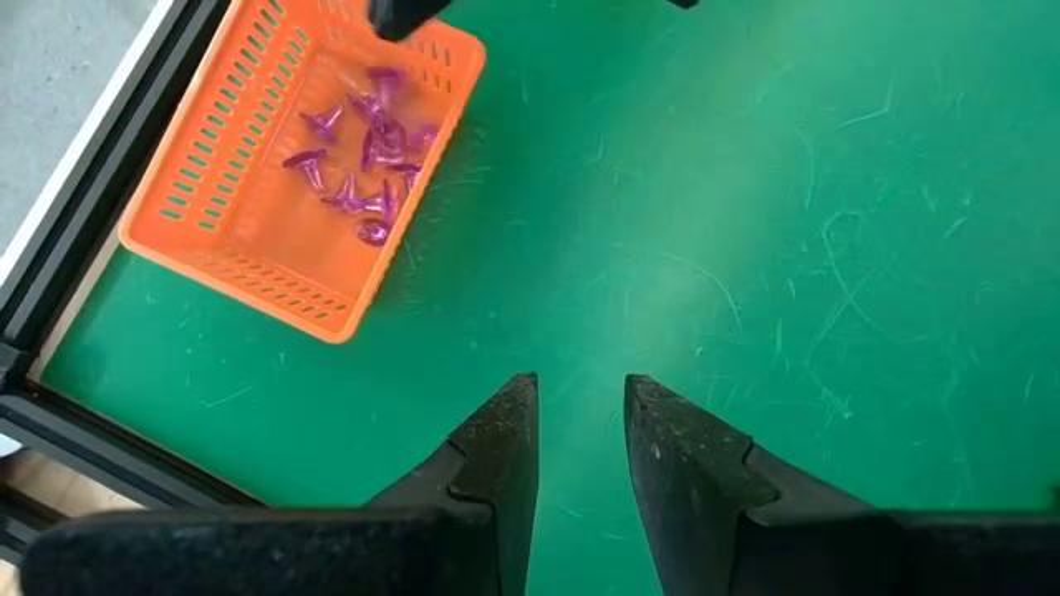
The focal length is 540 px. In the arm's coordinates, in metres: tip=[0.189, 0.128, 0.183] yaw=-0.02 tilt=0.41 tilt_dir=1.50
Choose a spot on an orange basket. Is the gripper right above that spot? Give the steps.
Orange basket: at (226, 217)
Going straight down, the gripper lands at: (547, 360)
Offset right in the image ≈ -0.172 m
Offset up in the image ≈ 0.078 m
Image right, in the arm's axes = (cos(yaw), sin(yaw)) = (cos(-0.02), sin(-0.02)) = (1.000, -0.020)
Image up, in the arm's axes = (-sin(yaw), cos(yaw)) = (0.020, 1.000)
Move = offset right × image right + offset up × image up = -0.172 × (1.000, -0.020) + 0.078 × (0.020, 1.000) = (-0.170, 0.081) m
Goal = tip + move = (0.189, 0.128) + (-0.170, 0.081) = (0.019, 0.209) m
Length of the move = √((-0.170)² + 0.081²) = 0.188 m
Lined up (within 0.02 m)? 0.188 ≥ 0.02, so no
